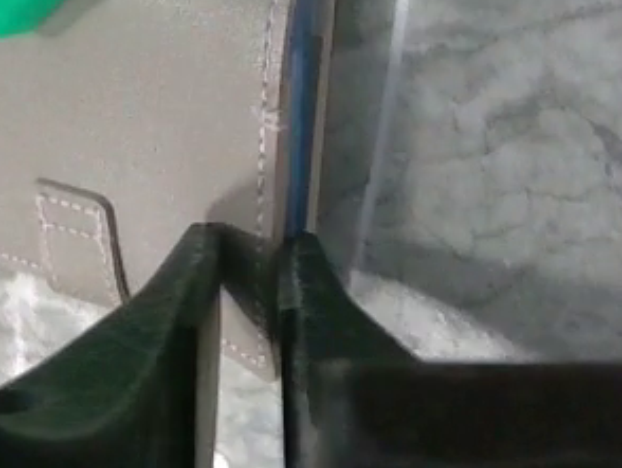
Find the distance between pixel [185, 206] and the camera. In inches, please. 5.9 inches.
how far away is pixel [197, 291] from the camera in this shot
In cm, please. 11.6 centimeters.
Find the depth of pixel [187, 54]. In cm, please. 13.5 centimeters.
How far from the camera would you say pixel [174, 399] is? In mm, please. 88 millimeters.
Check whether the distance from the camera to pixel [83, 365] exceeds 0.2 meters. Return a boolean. False
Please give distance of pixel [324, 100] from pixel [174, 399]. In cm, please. 6.9 centimeters.
